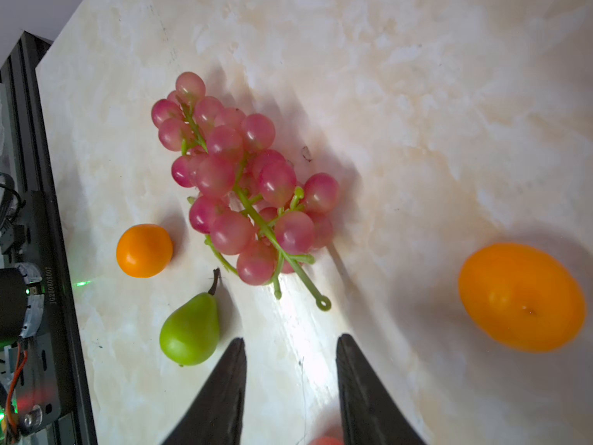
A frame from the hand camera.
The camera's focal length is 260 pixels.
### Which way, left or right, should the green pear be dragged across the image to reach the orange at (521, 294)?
right

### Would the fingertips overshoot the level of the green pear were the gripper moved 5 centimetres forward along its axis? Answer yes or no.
yes

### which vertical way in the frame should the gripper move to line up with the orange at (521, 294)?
up

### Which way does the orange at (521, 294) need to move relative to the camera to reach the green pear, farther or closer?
farther

